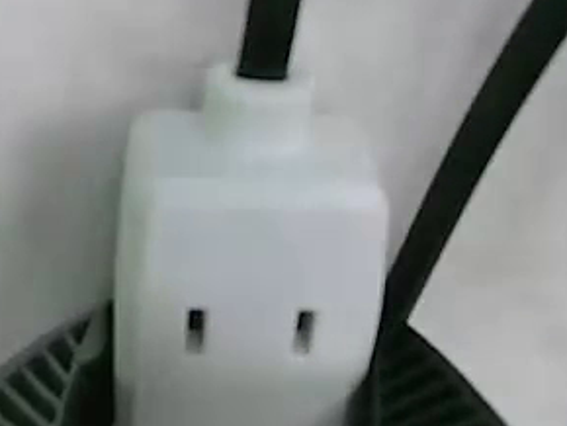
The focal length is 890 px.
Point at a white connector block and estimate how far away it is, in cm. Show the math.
Location: (253, 198)
Edges: (118, 278), (380, 291)
Apparent size = √((380 − 118)² + (291 − 278)²) = 262 px
Physical size ≈ 3.0 cm
Distance = focal length × physical size ÷ apparent size = 890 × 3.0 ÷ 262 = 10.2 cm
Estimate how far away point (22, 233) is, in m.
0.121
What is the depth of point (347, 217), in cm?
9.7
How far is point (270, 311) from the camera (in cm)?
10.0
